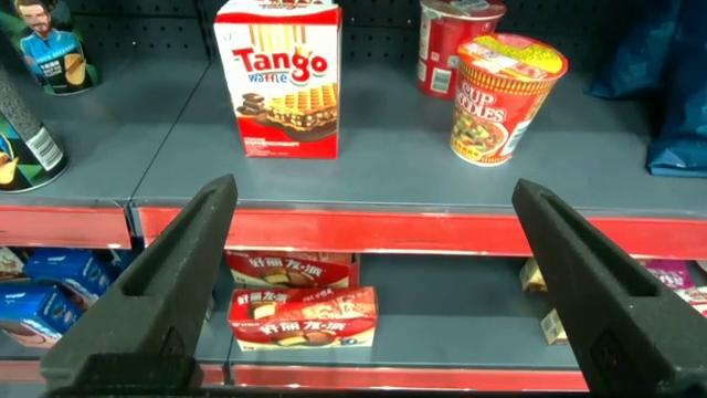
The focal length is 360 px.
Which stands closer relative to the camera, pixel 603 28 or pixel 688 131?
pixel 688 131

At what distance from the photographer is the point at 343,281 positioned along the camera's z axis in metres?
0.679

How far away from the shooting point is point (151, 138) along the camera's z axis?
0.401 m

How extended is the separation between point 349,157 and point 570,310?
12.00 inches

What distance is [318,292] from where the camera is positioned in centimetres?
61.9

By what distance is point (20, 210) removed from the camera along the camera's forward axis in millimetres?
329

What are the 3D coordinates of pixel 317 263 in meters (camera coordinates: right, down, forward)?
(-0.061, 0.119, 0.659)

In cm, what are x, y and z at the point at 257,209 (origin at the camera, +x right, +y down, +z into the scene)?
(-8.6, 1.0, 33.5)

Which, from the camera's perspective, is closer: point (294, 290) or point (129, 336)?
point (129, 336)

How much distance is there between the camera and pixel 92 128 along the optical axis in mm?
413

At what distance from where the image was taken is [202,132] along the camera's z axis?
1.347 feet

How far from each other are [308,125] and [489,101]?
169mm

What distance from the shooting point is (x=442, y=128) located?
16.68 inches

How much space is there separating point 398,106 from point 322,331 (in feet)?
1.269

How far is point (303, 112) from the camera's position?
1.121 feet

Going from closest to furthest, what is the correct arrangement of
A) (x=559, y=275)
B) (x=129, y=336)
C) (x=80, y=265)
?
1. (x=129, y=336)
2. (x=559, y=275)
3. (x=80, y=265)

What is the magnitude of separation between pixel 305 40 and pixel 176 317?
270 millimetres

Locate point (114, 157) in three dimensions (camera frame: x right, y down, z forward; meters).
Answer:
(-0.249, -0.043, 0.377)

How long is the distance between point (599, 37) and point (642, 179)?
10.71 inches

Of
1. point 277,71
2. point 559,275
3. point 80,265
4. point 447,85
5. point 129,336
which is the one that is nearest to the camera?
point 129,336

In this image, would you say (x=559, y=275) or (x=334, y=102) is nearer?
(x=559, y=275)

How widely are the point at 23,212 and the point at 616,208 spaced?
55.4 centimetres

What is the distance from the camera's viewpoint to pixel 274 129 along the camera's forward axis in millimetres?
354
